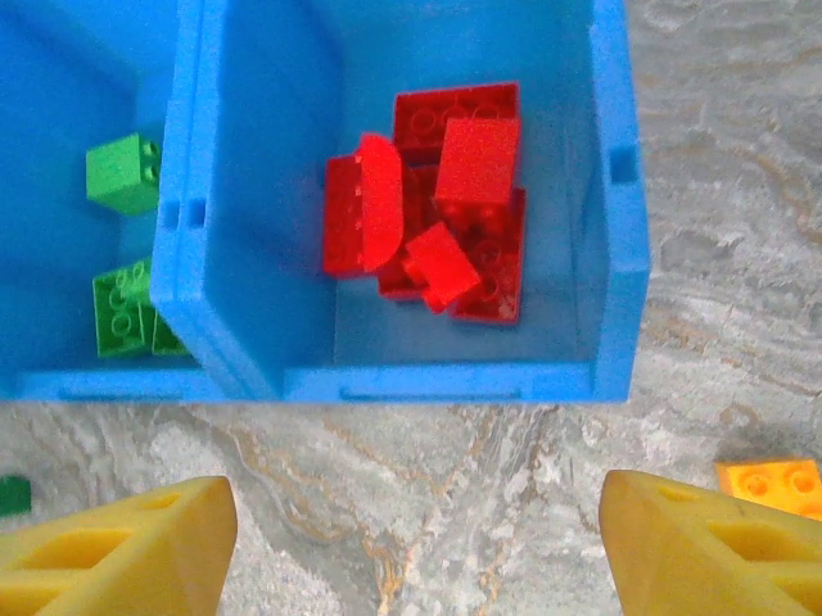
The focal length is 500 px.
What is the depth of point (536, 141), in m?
0.263
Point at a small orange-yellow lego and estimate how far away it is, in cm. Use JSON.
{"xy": [780, 484], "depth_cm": 19.6}
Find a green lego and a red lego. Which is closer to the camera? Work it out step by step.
Green lego: pixel (121, 167), depth ≈ 29.2 cm
Red lego: pixel (438, 263), depth ≈ 20.7 cm
Compare the depths: 20.7 < 29.2
Closer: red lego
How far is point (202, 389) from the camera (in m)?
0.228
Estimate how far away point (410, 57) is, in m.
0.290
